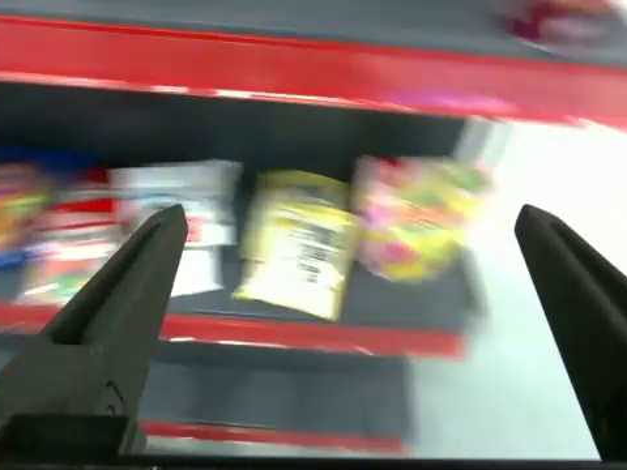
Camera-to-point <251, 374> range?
Point <251, 374> sits about 986 mm away.
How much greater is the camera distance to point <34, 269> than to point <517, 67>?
Around 360 mm, I think.
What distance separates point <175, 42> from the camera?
Around 280 mm.
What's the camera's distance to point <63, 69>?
Roughly 294 mm from the viewpoint.
